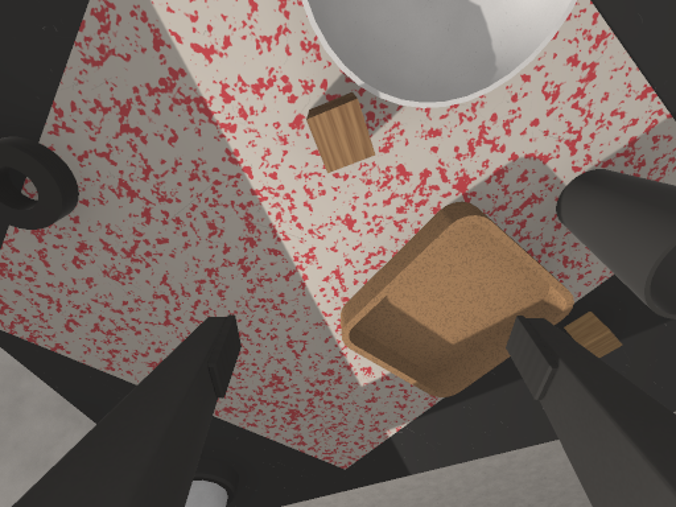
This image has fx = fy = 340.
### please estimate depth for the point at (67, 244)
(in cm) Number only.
28.2

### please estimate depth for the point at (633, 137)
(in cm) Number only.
25.3

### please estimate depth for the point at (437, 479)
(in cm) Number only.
222.0

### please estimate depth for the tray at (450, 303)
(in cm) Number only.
32.1

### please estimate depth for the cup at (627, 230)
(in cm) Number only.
20.4

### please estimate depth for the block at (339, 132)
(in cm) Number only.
20.2

